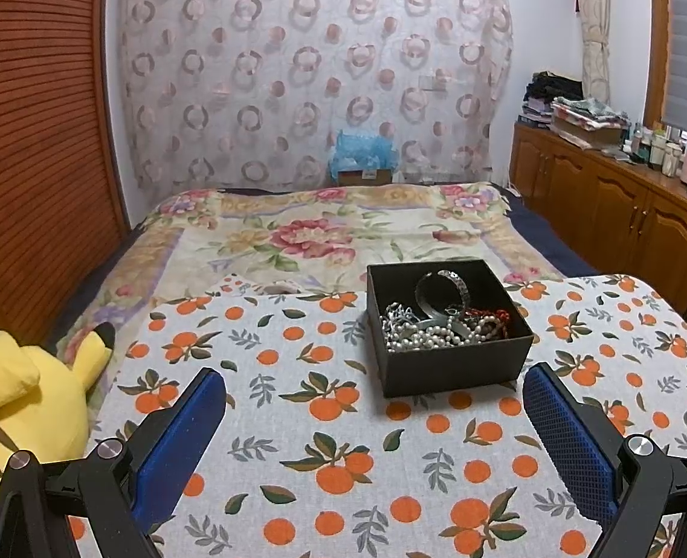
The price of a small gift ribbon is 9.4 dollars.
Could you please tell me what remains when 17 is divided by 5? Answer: A remainder of 2
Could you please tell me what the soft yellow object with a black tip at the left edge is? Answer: A plush toy
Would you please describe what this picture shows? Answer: A robot gripper faces a bed with patterned covers, on which sits an open black box of jewellery, with a yellow plush toy to the left and wooden cabinets to the right.
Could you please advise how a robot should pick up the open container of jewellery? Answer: Grip it gently by its sides and keep it level so that nothing spills out.
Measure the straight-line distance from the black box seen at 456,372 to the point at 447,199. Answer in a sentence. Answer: The direct distance between the black box seen at 456,372 and the point at 447,199 works out to 4.1 feet.
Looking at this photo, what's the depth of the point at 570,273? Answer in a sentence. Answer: Along the camera's viewing axis, the point at 570,273 is 3.1 feet out.
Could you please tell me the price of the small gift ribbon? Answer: 9.4 dollars
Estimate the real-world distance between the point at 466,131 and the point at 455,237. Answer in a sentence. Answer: The direct distance between the point at 466,131 and the point at 455,237 works out to 3.9 feet.
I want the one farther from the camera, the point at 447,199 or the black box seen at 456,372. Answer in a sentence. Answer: Comparing how far the point at 447,199 and the black box seen at 456,372 are from the camera, the farther is the point at 447,199.
